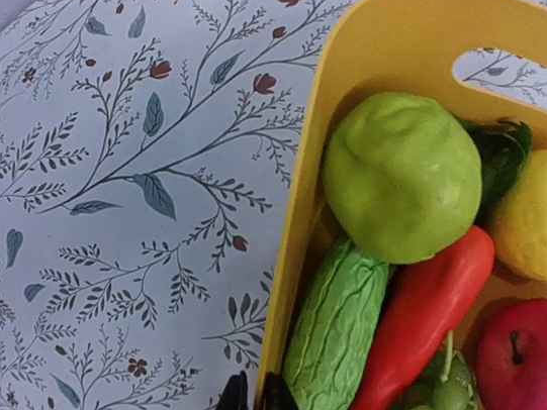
| depth at point x=285, y=133 | 20.8 cm |
| camera proximity point x=431, y=279 vs point x=363, y=36 | Point x=363, y=36 |
| point x=540, y=280 distance to camera | 14.3 cm |
